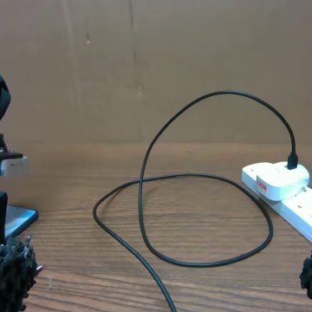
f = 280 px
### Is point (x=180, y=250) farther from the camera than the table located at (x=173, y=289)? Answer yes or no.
yes

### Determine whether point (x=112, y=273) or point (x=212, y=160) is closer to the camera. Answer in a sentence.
In the comparison between point (x=112, y=273) and point (x=212, y=160), the closer to the camera is point (x=112, y=273).

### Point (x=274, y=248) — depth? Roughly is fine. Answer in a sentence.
Point (x=274, y=248) has a depth from the camera of 33 cm.

